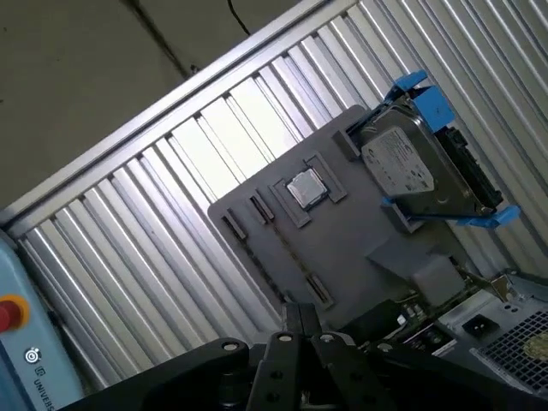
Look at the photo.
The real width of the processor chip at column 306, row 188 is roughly 33 mm.
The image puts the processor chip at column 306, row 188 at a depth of 358 mm.
